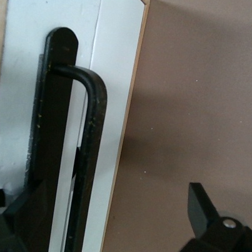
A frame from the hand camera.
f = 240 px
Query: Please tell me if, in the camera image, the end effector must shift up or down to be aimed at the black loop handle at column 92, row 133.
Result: Up
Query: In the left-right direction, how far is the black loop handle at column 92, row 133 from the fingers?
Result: 0.011 m left
